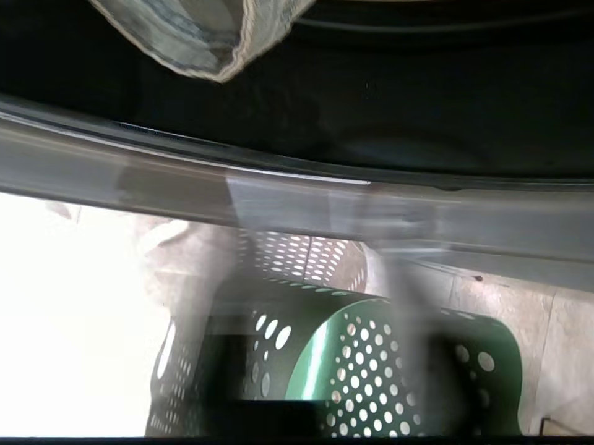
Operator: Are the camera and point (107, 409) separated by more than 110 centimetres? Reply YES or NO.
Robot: NO.
